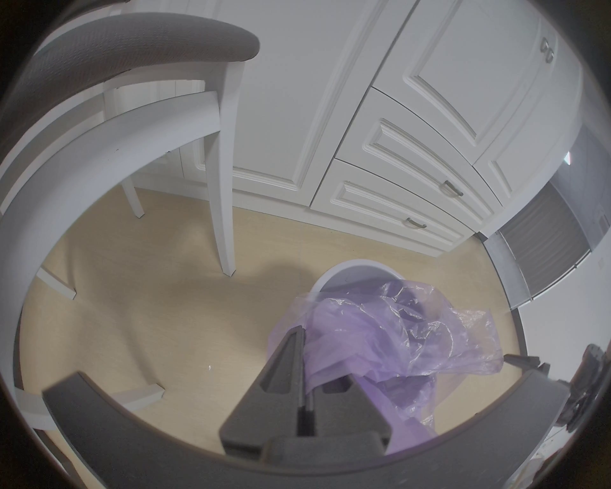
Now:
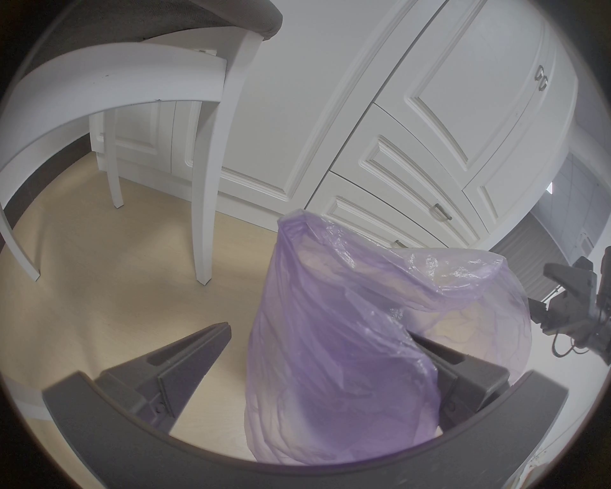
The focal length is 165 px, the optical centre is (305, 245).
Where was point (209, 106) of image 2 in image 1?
[211, 136]
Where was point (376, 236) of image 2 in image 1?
[388, 215]
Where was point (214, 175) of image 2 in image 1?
[227, 188]
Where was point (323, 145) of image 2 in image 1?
[325, 134]
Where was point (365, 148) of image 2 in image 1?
[368, 133]
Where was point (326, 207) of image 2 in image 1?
[335, 192]
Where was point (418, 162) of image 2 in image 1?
[424, 141]
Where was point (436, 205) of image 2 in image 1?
[446, 182]
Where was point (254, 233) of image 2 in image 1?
[269, 223]
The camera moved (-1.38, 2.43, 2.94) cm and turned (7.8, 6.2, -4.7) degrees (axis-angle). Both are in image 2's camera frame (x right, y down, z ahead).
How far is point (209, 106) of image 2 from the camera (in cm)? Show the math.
In image 1: (211, 136)
Lens distortion: too large to triangulate
Depth ≈ 10.9 cm
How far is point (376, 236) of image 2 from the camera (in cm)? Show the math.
In image 1: (388, 215)
Lens distortion: small
Without the rotation = (388, 215) rotated by (-7.8, -6.2, 4.7) degrees = (367, 244)
Parallax in x = 367 − 376 = -9 px, too small to triangulate
Depth ≈ 53.8 cm
